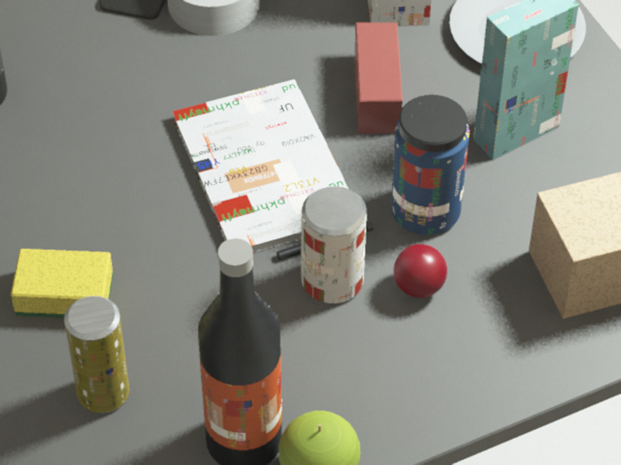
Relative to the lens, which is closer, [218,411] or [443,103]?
[218,411]

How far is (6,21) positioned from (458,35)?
54.1cm

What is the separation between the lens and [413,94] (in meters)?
2.125

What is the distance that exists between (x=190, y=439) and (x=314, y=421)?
5.71 inches

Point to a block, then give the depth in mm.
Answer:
(377, 77), 2064 mm

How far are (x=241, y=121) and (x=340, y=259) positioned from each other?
0.919 ft

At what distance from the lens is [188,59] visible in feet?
7.085

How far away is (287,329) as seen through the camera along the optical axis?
6.273 feet

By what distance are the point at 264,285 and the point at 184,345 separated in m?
0.113

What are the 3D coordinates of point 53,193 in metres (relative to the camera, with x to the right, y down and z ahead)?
(-0.284, -0.043, 2.029)

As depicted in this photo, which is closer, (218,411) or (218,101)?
(218,411)

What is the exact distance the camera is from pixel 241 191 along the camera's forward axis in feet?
6.604

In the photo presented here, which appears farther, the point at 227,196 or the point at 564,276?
the point at 227,196

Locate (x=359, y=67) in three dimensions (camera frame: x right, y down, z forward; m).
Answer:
(0.055, -0.187, 2.074)

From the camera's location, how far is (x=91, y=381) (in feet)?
5.898

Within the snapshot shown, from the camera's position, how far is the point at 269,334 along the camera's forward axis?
5.455 ft

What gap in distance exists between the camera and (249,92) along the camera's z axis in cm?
210.7

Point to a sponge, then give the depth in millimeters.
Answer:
(58, 280), 1905 millimeters

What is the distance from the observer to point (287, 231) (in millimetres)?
1978
